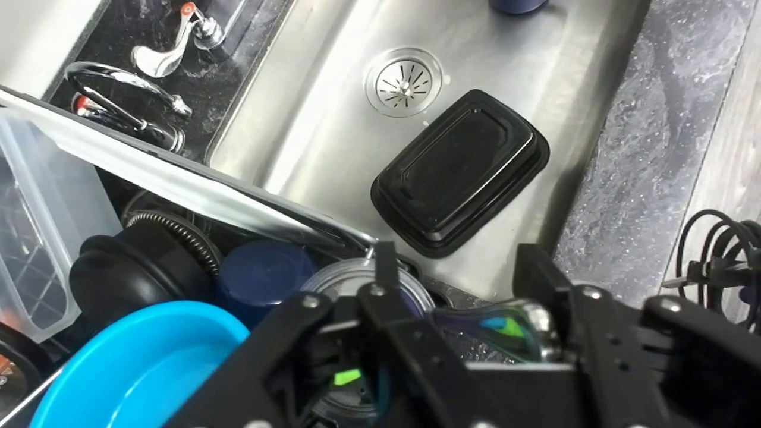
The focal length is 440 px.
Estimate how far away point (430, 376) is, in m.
0.083
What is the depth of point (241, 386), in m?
0.086
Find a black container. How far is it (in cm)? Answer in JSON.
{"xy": [464, 173], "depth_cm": 56.6}
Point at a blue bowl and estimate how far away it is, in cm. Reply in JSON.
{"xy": [155, 363], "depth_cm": 24.6}
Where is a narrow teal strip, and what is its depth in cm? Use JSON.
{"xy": [383, 383], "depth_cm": 10.6}
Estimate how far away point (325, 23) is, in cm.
64.5
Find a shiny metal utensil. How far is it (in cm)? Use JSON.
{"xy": [535, 323], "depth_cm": 14.0}
